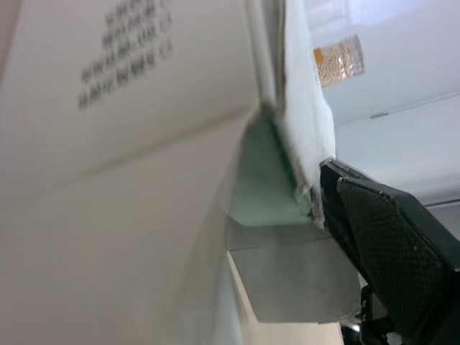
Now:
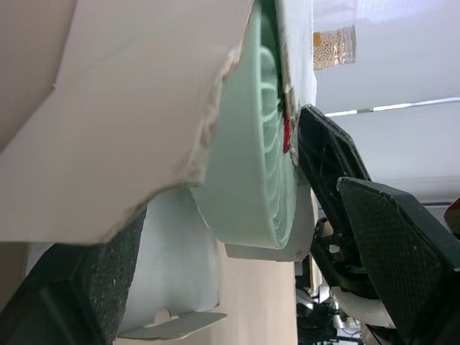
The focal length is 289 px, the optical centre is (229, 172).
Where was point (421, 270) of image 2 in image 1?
on the gripper
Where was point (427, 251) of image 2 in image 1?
on the gripper
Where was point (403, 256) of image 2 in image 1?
on the gripper
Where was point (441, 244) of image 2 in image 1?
on the gripper
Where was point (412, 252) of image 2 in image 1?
on the gripper
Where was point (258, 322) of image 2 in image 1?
out of view
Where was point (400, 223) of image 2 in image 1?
on the gripper
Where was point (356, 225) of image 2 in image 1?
on the gripper
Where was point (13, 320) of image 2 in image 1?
on the gripper
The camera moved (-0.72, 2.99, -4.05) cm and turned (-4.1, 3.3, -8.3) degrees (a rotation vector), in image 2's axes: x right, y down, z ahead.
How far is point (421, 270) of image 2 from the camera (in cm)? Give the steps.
Same point in image 1: it moves with the camera, so can't triangulate
Depth ≈ 6.2 cm
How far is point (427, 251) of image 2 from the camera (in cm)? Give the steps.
Same point in image 1: it moves with the camera, so can't triangulate
Depth ≈ 6.0 cm
